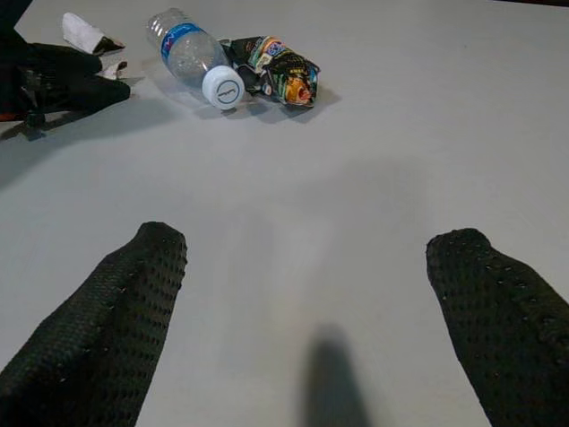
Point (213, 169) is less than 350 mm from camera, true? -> Yes
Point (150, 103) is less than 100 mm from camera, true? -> No
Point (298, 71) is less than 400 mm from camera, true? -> Yes
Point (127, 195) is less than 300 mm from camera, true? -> Yes
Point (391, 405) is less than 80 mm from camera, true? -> No
